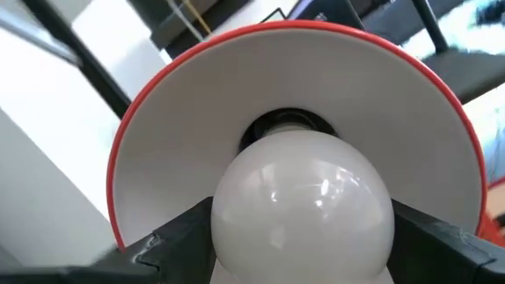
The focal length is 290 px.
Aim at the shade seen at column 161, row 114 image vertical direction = up
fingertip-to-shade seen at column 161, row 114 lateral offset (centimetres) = left: 5.4
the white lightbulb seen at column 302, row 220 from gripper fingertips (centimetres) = 3.0
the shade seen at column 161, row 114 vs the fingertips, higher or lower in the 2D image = higher
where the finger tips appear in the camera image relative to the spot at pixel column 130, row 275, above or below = above
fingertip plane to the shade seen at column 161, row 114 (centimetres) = 1.4
